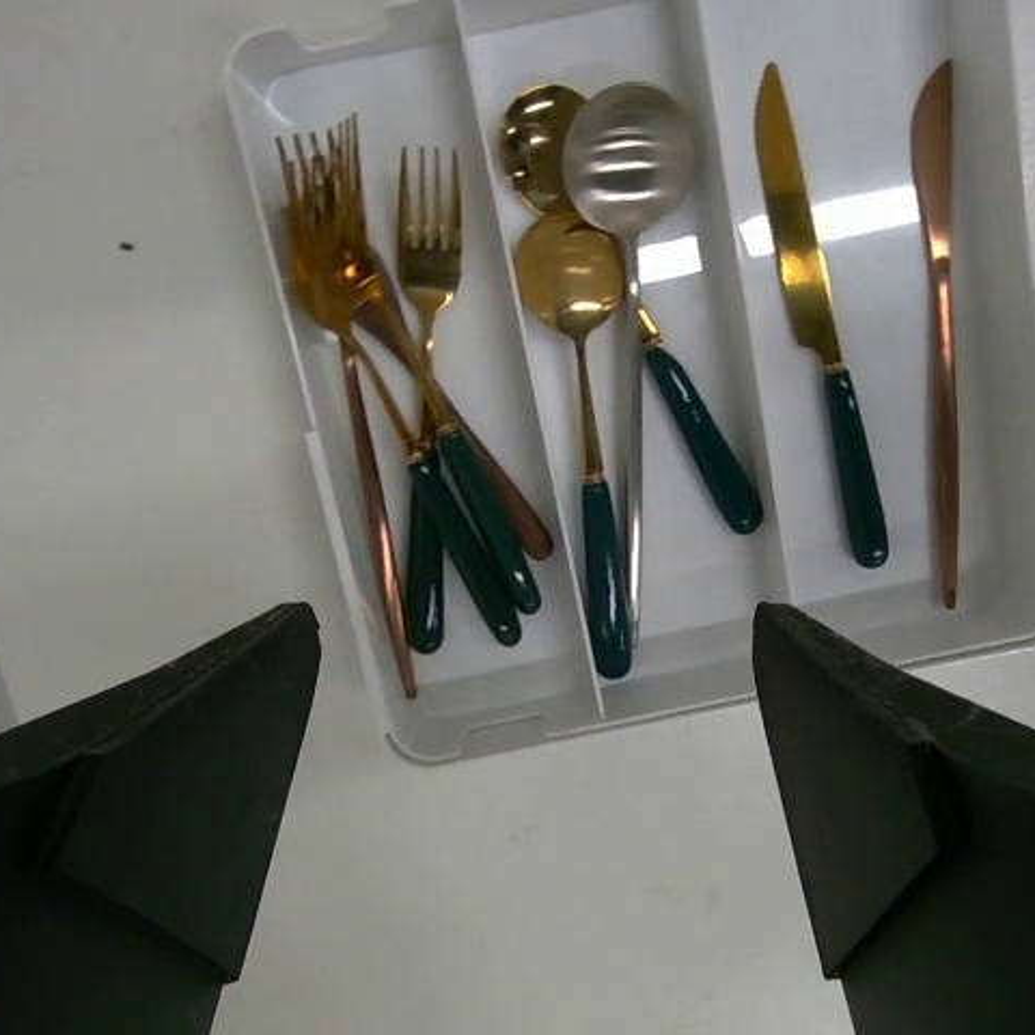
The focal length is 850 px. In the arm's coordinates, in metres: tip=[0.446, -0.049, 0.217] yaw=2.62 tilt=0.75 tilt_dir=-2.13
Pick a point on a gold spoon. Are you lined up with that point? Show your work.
Gold spoon: pixel (535, 128)
Spot straight below the gripper: (531, 504)
Gap right in the picture ≈ 0.003 m
Gap up in the picture ≈ 0.138 m
Picture right, in the arm's axes = (cos(yaw), sin(yaw)) = (cos(2.62), sin(2.62)) = (-0.867, 0.498)
Picture up, in the arm's axes = (-sin(yaw), cos(yaw)) = (-0.498, -0.867)
Move = gap right × picture right + gap up × picture up = 0.003 × (-0.867, 0.498) + 0.138 × (-0.498, -0.867) = (-0.071, -0.118) m
Target = tip + move = (0.446, -0.049) + (-0.071, -0.118) = (0.375, -0.167) m
Length of the move = √((-0.071)² + (-0.118)²) = 0.138 m
Lined up (within 0.02 m)? 0.138 ≥ 0.02, so no
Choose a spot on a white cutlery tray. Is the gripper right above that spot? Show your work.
White cutlery tray: pixel (434, 80)
Spot straight below the gripper: (531, 504)
Gap right in the picture ≈ -0.034 m
Gap up in the picture ≈ 0.158 m
Picture right, in the arm's axes = (cos(yaw), sin(yaw)) = (cos(2.62), sin(2.62)) = (-0.867, 0.498)
Picture up, in the arm's axes = (-sin(yaw), cos(yaw)) = (-0.498, -0.867)
Move = gap right × picture right + gap up × picture up = -0.034 × (-0.867, 0.498) + 0.158 × (-0.498, -0.867) = (-0.049, -0.154) m
Target = tip + move = (0.446, -0.049) + (-0.049, -0.154) = (0.397, -0.203) m
Length of the move = √((-0.049)² + (-0.154)²) = 0.162 m
Lined up (within 0.02 m)? 0.162 ≥ 0.02, so no
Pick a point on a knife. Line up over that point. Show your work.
Knife: pixel (803, 270)
Spot straight below the gripper: (531, 504)
Gap right in the picture ≈ 0.106 m
Gap up in the picture ≈ 0.091 m
Picture right, in the arm's axes = (cos(yaw), sin(yaw)) = (cos(2.62), sin(2.62)) = (-0.867, 0.498)
Picture up, in the arm's axes = (-sin(yaw), cos(yaw)) = (-0.498, -0.867)
Move = gap right × picture right + gap up × picture up = 0.106 × (-0.867, 0.498) + 0.091 × (-0.498, -0.867) = (-0.137, -0.026) m
Target = tip + move = (0.446, -0.049) + (-0.137, -0.026) = (0.309, -0.075) m
Length of the move = √((-0.137)² + (-0.026)²) = 0.139 m
Lined up to begin with (within 0.02 m)? 0.139 ≥ 0.02, so no
